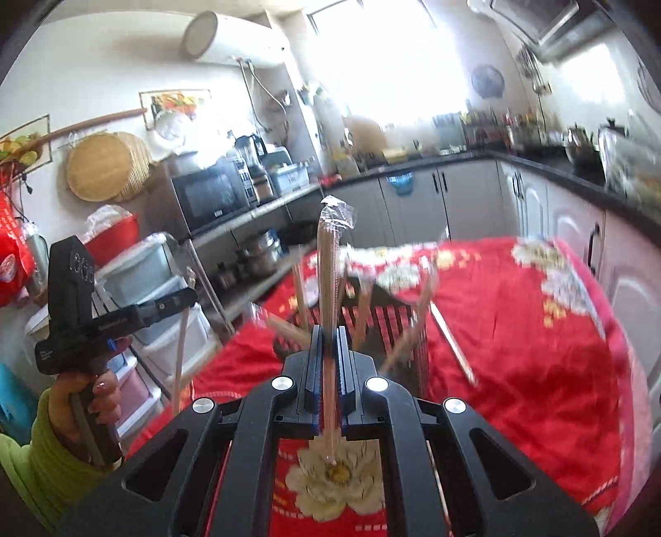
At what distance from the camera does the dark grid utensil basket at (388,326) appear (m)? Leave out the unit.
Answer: 0.300
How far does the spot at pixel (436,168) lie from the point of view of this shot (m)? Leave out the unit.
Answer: 1.422
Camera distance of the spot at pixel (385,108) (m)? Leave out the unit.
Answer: 1.863
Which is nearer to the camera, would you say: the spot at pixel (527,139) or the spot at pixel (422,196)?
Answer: spot at pixel (527,139)
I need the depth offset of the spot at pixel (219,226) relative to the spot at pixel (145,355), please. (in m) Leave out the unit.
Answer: 0.303
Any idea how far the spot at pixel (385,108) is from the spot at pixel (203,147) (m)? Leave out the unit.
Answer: 1.542
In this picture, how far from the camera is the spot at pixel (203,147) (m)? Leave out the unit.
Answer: 1.338
